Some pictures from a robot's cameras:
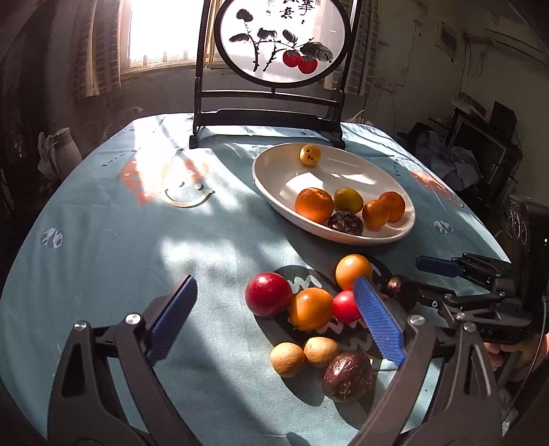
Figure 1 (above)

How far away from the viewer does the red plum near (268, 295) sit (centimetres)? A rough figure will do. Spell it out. fifteen centimetres
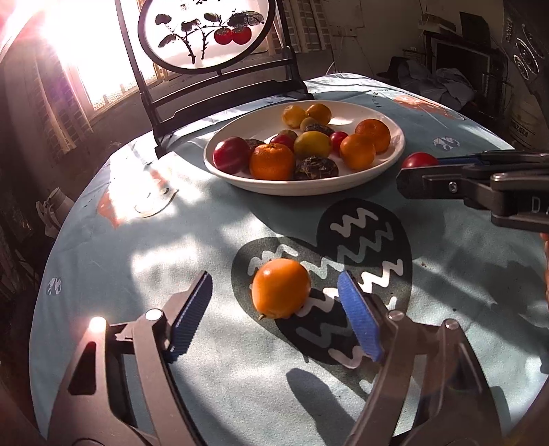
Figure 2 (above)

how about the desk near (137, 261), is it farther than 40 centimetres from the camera no
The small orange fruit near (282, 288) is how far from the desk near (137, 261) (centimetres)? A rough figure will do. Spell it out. sixteen centimetres
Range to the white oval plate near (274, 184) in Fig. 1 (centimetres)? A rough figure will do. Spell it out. thirty-one centimetres
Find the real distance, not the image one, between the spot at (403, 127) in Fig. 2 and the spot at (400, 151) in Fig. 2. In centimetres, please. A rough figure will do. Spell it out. thirteen centimetres
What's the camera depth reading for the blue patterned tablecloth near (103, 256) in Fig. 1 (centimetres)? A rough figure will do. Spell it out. seventeen centimetres
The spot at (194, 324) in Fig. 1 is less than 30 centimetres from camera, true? yes
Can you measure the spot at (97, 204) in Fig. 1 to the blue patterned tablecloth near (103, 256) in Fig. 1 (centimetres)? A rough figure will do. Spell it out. ten centimetres
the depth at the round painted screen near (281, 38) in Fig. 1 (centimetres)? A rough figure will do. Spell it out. thirty-four centimetres
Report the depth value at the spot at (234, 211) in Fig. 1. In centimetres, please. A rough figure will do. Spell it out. twenty-six centimetres
